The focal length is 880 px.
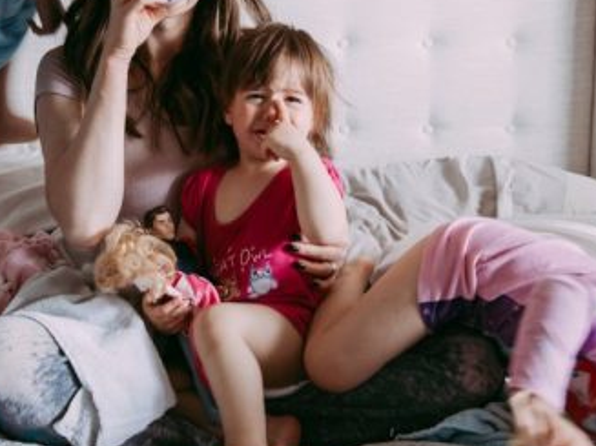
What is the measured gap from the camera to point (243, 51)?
1.21 m

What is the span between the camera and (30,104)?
1.74 m

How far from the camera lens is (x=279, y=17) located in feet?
6.35

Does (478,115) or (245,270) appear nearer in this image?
(245,270)

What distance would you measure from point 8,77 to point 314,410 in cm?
59

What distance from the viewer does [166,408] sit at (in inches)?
44.5

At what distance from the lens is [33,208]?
1.59 m

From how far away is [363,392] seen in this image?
3.75 ft

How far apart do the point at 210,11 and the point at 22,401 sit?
58 cm

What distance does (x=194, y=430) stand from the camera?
45.1 inches

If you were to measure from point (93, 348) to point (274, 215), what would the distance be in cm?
31

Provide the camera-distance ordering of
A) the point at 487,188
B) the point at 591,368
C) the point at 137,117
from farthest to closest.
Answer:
the point at 487,188, the point at 137,117, the point at 591,368

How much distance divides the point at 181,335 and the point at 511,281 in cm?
41

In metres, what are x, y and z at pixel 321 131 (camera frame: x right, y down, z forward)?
(0.03, -0.13, 1.27)

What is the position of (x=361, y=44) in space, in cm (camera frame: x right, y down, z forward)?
(14, -40, 199)

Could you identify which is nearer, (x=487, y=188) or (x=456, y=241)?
(x=456, y=241)

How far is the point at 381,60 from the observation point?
2000 millimetres

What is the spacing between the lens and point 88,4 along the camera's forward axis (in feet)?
3.80

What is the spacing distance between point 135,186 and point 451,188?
2.59 ft

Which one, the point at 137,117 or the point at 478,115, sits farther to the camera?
the point at 478,115

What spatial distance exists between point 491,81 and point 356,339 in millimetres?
1097

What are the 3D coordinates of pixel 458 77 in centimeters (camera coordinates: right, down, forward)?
(36, -33, 204)

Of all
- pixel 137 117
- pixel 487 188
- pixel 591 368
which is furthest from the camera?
pixel 487 188
